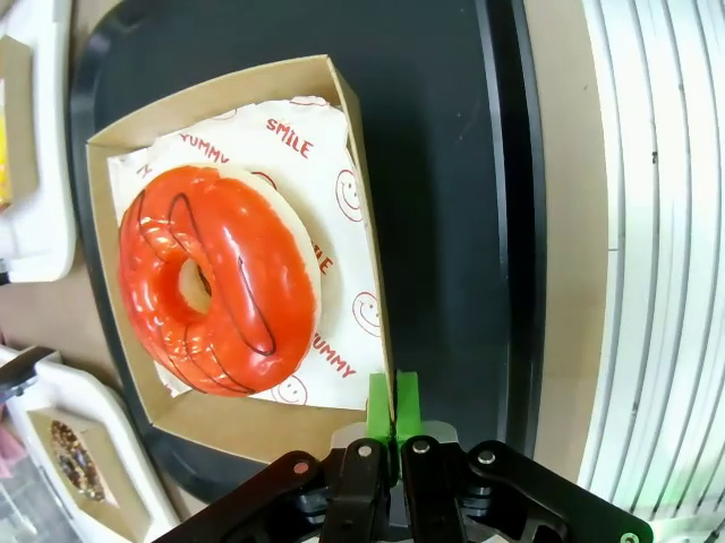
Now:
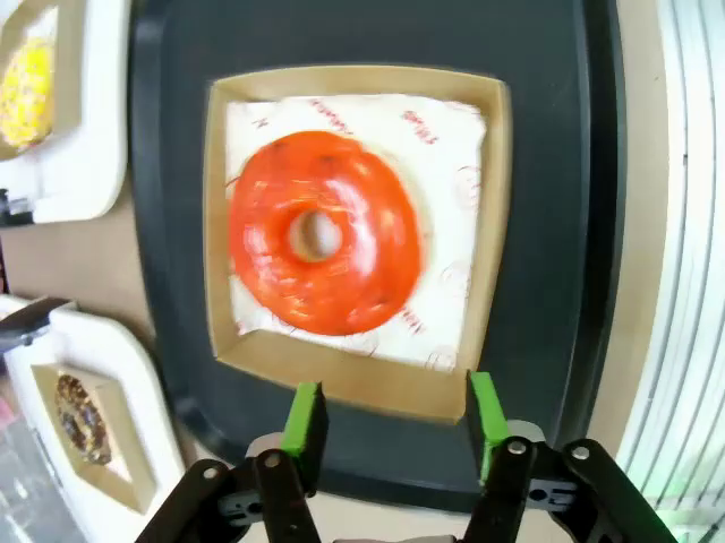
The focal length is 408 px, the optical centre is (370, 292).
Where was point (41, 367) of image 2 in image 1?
[35, 412]
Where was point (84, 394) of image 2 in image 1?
[73, 437]
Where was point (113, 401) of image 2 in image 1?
[99, 443]
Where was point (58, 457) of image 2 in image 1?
[63, 492]
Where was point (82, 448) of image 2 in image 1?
[78, 486]
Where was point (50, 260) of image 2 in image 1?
[33, 313]
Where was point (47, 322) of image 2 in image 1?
[34, 374]
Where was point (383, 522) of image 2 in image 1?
out of view
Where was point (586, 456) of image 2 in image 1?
on the gripper
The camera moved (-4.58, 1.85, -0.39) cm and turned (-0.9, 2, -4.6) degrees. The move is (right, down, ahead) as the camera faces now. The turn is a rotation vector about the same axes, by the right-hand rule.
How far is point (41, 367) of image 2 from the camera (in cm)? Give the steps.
Match in image 1: (35, 412)
Lens distortion: too large to triangulate
Estimated depth ≈ 29.9 cm
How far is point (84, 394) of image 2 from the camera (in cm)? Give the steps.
Match in image 1: (73, 437)
Lens distortion: too large to triangulate
Estimated depth ≈ 28.7 cm
